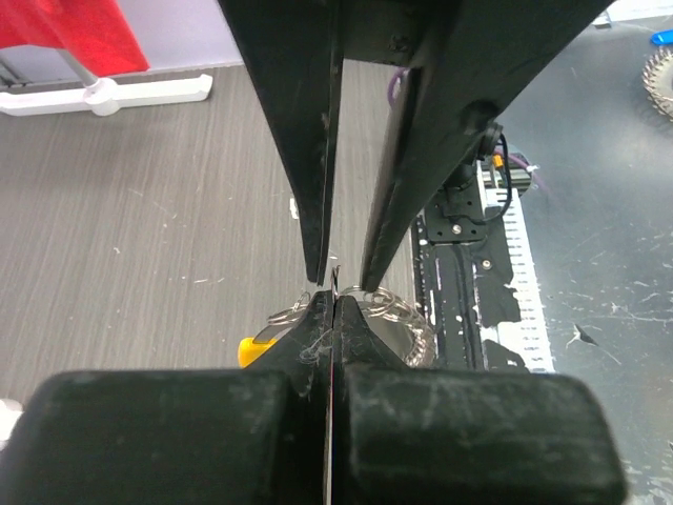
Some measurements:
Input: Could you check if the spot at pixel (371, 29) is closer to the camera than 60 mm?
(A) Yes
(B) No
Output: B
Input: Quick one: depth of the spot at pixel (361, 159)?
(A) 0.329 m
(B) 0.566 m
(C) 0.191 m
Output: B
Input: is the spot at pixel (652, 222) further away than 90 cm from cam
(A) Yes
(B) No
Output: B
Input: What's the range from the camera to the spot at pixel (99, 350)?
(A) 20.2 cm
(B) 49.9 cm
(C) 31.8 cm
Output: B
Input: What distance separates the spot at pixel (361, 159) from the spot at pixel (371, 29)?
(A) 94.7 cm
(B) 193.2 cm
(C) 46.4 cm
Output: C
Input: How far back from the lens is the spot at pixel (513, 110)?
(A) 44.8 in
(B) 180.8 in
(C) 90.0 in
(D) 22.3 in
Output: D
